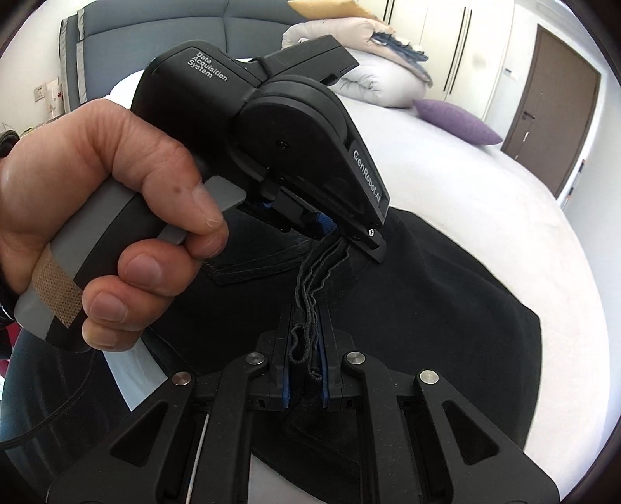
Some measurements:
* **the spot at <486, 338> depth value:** 164 millimetres
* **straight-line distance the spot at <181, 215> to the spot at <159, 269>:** 22 millimetres
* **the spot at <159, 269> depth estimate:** 80 millimetres
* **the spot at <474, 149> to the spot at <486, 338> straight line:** 744 millimetres
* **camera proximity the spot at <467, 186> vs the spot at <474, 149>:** the spot at <467, 186>
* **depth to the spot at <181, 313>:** 157 millimetres
